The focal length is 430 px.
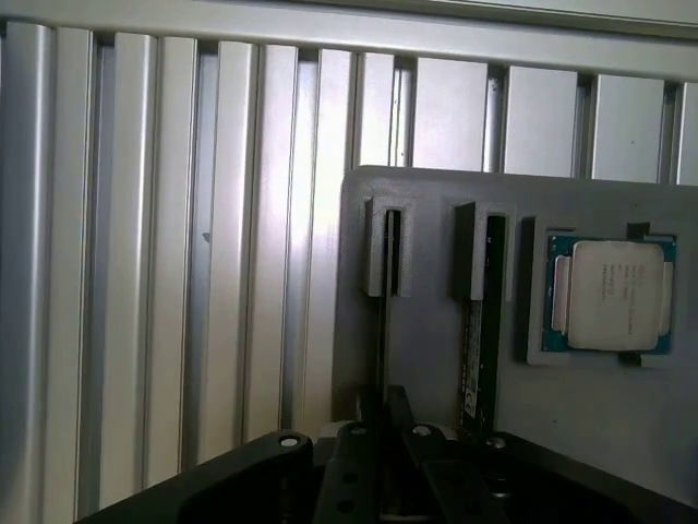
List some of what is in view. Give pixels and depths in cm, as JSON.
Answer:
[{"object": "grey parts holder", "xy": [566, 436], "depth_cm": 17.7}, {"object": "ram", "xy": [478, 350], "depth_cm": 15.6}, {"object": "processor chip", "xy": [611, 293], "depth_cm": 16.2}]

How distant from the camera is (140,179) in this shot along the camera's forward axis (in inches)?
6.56

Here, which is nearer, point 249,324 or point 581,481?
point 581,481

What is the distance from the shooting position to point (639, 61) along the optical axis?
18.2 cm

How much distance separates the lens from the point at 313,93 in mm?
175

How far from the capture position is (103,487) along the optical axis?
0.168 meters

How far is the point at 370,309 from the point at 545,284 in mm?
68

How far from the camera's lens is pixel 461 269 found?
6.31 inches

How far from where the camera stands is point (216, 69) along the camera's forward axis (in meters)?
0.172

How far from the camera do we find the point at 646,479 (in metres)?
0.180

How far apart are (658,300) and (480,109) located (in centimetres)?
10.2

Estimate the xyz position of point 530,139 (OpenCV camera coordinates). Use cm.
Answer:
(7.6, -5.3, 17.8)

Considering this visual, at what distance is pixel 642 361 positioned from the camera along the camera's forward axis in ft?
0.549

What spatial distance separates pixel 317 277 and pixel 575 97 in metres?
0.132

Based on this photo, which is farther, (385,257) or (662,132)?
(662,132)

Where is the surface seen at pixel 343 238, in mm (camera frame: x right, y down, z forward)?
(-2, -11, 170)

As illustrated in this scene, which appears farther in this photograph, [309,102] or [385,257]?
[309,102]
